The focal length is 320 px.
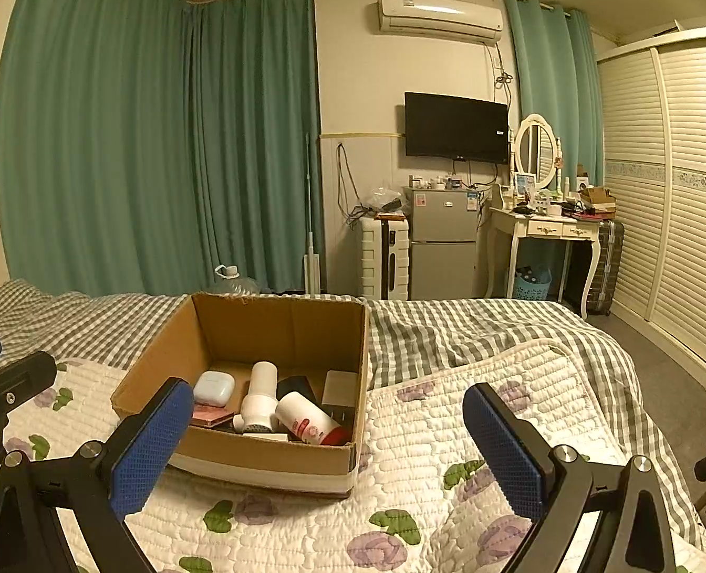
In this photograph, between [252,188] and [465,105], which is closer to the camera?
[465,105]

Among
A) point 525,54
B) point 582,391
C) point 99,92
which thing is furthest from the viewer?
point 525,54

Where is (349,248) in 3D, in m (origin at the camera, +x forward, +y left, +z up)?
(2.257, 0.026, 0.262)

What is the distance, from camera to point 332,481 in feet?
0.777

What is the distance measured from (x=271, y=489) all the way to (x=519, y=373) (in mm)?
308

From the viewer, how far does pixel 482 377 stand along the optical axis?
36.2 cm

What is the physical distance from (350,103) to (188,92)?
1.178m

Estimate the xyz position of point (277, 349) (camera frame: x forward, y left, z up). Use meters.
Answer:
(0.407, 0.098, -0.082)

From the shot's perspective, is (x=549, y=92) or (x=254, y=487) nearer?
(x=254, y=487)

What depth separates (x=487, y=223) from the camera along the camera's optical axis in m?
2.057

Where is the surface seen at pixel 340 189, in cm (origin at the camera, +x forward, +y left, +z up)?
(212.3, 7.8, 65.7)

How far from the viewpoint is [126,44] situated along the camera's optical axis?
1.026 meters

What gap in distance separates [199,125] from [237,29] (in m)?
0.825

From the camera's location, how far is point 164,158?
5.395 feet

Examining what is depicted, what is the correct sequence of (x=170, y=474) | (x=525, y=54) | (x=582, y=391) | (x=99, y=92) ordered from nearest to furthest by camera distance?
1. (x=170, y=474)
2. (x=582, y=391)
3. (x=99, y=92)
4. (x=525, y=54)

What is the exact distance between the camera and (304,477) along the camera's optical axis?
9.17 inches

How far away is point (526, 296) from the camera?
185.8 centimetres

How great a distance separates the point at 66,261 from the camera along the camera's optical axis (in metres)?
0.950

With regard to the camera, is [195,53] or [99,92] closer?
[99,92]

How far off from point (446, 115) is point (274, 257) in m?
1.563

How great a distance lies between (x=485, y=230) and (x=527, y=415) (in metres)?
1.960

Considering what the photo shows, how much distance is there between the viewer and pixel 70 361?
0.353 meters

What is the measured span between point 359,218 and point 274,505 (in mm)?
1752
